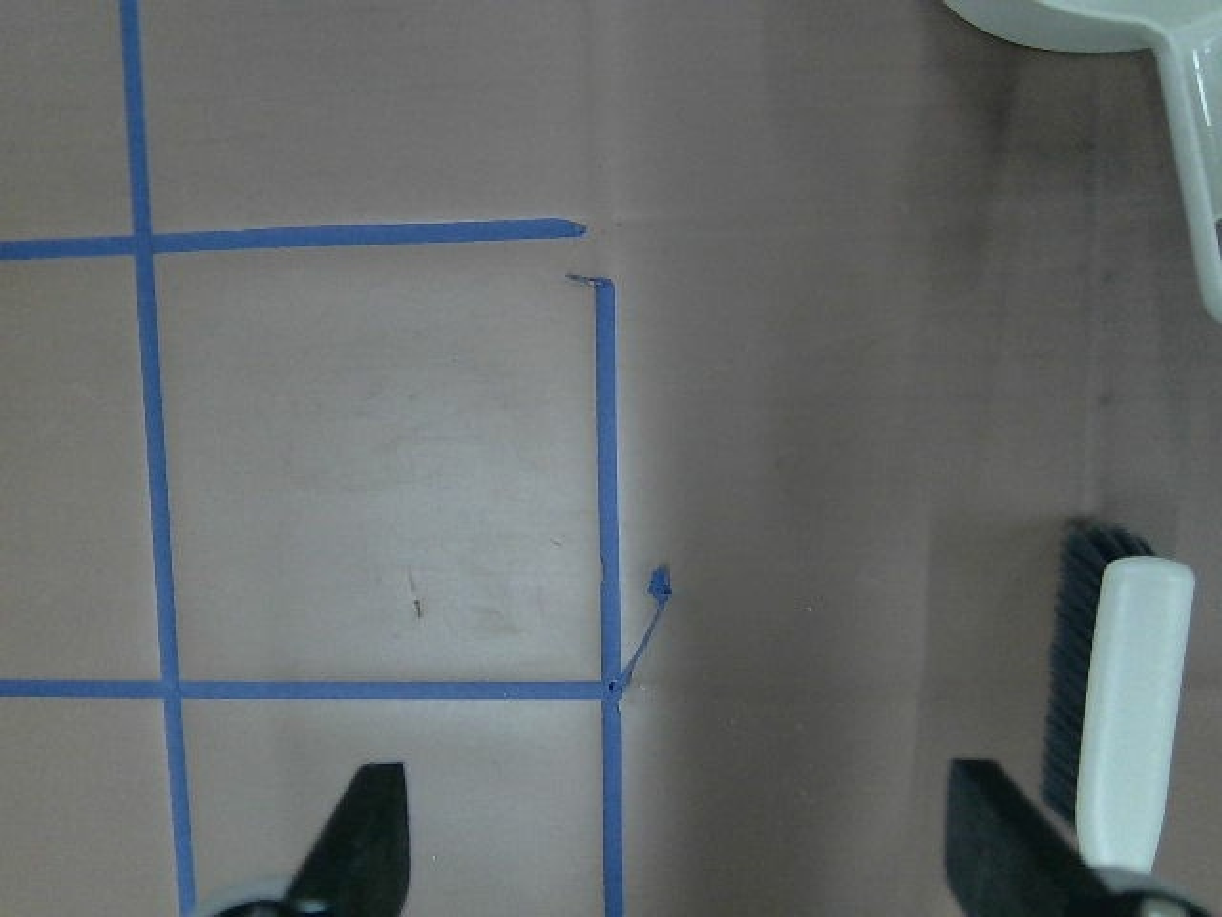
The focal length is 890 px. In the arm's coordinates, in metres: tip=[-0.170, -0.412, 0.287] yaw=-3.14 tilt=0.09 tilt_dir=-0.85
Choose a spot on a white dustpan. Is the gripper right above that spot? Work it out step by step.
White dustpan: at (1180, 29)
Spot straight below the gripper: (680, 547)
Error right in the picture ≈ 0.206 m
Error up in the picture ≈ 0.221 m
Picture right, in the arm's axes = (cos(yaw), sin(yaw)) = (cos(-3.14), sin(-3.14)) = (-1.000, -0.002)
Picture up, in the arm's axes = (-sin(yaw), cos(yaw)) = (0.002, -1.000)
Move = error right × picture right + error up × picture up = 0.206 × (-1.000, -0.002) + 0.221 × (0.002, -1.000) = (-0.206, -0.221) m
Goal = tip + move = (-0.170, -0.412) + (-0.206, -0.221) = (-0.376, -0.633) m
Distance to move = √((-0.206)² + (-0.221)²) = 0.302 m
Lined up (within 0.02 m)? 0.302 ≥ 0.02, so no
